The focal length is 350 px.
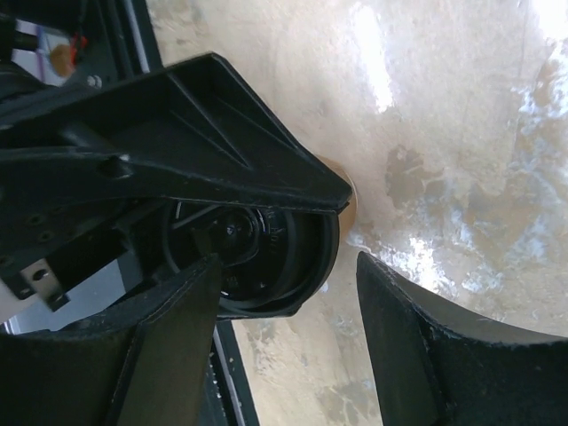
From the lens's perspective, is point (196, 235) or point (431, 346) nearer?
point (431, 346)

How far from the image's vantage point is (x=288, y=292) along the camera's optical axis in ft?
0.51

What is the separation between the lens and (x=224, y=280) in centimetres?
16.3

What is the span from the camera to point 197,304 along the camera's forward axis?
112 mm

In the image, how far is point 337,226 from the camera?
0.473 feet

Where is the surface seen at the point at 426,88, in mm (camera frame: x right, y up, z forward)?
(77, 74, 197)

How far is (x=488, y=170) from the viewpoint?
0.610 feet

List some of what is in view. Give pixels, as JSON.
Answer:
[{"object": "lidded cup", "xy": [349, 216]}]

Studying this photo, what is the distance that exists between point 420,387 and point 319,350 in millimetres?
203

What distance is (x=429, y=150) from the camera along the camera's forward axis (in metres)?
0.20

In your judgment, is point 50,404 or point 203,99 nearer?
point 50,404

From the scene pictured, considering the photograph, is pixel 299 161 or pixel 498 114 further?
pixel 498 114

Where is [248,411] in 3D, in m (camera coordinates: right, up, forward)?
(-0.040, -0.183, 0.329)

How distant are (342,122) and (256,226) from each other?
0.11 meters

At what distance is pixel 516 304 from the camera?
18.9cm

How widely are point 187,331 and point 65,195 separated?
0.06m

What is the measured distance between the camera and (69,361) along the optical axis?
1.92 inches

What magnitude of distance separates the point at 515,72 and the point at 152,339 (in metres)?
0.20
